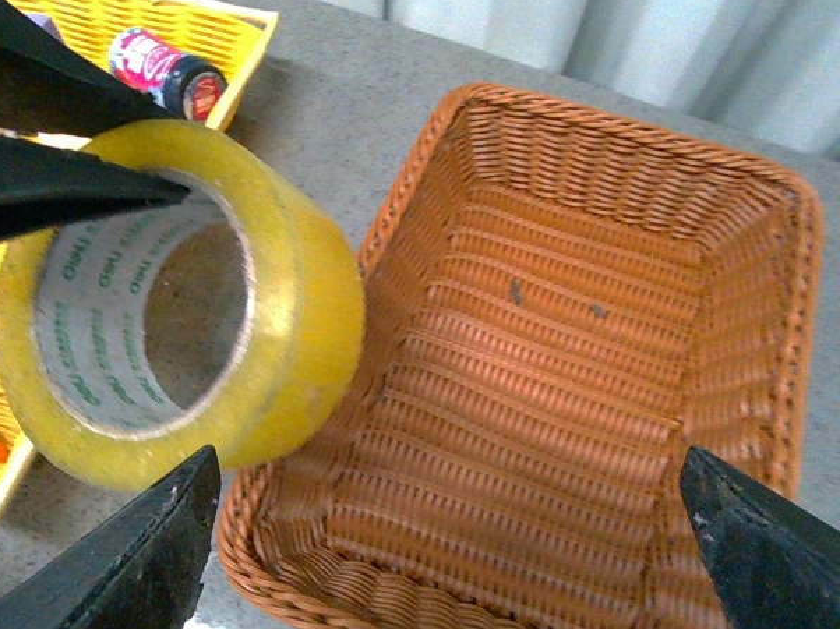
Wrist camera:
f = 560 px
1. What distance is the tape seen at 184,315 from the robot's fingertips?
~31.1 cm.
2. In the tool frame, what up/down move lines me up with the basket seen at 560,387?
12.5 cm down.
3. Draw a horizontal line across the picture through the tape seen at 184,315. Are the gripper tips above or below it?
Below.
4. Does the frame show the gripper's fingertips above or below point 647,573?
Above.
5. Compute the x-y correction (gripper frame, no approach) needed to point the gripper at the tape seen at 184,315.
14.9 cm left and 10.5 cm down.
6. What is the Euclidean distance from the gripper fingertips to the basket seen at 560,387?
~25.3 cm.
